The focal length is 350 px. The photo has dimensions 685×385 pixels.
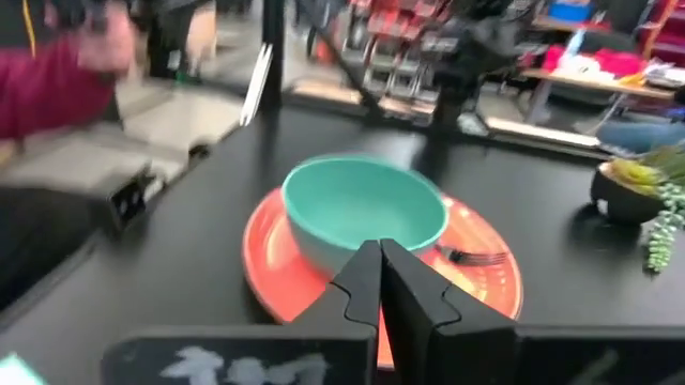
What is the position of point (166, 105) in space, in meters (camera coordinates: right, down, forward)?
(-1.449, -0.725, 2.809)

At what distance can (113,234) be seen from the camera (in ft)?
1.091

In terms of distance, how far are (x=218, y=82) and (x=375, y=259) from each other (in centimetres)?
72.7

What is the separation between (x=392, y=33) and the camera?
6.651 ft

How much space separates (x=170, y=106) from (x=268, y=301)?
2987 mm

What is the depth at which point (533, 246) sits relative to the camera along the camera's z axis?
409 mm

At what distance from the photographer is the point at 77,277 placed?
29.0cm

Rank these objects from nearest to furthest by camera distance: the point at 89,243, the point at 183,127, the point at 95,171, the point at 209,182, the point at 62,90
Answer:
the point at 89,243 < the point at 209,182 < the point at 62,90 < the point at 95,171 < the point at 183,127

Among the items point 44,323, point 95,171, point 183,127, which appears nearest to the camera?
point 44,323

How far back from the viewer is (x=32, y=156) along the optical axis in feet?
6.301

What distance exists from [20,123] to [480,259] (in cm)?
71.2

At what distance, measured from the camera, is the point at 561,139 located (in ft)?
2.327

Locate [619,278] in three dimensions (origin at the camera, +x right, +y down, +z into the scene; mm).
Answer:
(304, 94, 379)

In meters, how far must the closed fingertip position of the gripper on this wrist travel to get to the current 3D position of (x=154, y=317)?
0.238

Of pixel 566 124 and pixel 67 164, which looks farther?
pixel 566 124

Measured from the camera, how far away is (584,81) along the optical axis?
1948 millimetres

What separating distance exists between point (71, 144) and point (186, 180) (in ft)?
7.302

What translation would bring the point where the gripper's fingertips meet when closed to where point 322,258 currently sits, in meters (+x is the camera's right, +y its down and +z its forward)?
(-0.027, 0.030, 0.153)

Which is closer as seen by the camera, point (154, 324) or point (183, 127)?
point (154, 324)

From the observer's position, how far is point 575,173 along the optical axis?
1.981ft

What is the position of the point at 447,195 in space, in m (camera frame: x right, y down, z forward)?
(0.146, 0.001, 0.485)

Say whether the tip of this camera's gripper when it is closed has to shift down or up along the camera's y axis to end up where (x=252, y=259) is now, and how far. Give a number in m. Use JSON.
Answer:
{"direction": "down", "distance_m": 0.037}

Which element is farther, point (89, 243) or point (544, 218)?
point (544, 218)

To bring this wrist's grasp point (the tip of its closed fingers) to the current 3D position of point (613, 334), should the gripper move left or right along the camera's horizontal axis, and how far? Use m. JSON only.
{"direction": "right", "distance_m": 0.017}

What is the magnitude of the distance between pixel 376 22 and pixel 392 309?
2219 millimetres

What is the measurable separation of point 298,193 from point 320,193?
27mm

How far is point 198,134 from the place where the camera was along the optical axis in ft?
7.998
